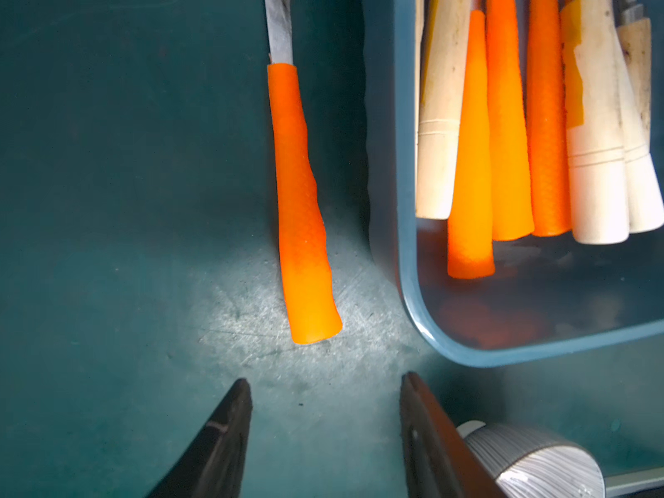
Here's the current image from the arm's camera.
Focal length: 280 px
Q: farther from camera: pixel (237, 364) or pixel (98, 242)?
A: Pixel (237, 364).
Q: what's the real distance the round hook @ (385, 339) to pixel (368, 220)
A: I can't see the round hook here.
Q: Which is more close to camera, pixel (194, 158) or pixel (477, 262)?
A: Pixel (194, 158).
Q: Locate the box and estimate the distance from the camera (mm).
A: (405, 258), 109 mm
